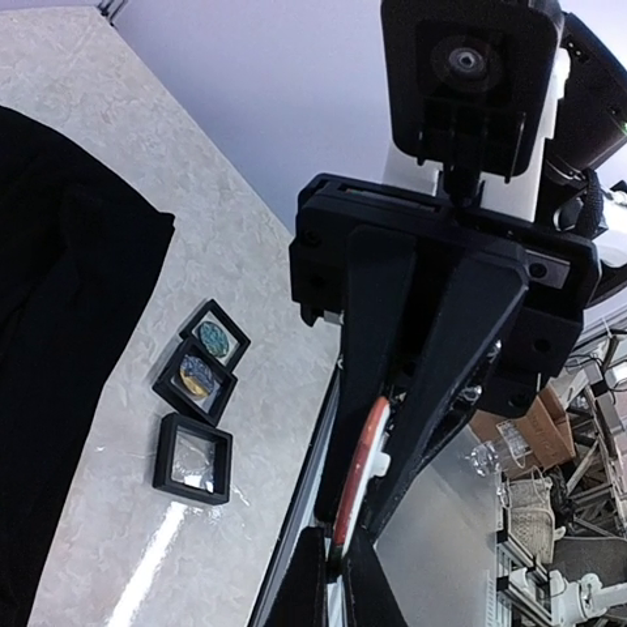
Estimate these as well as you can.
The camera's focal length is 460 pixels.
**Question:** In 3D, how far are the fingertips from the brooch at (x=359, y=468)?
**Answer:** 2.2 cm.

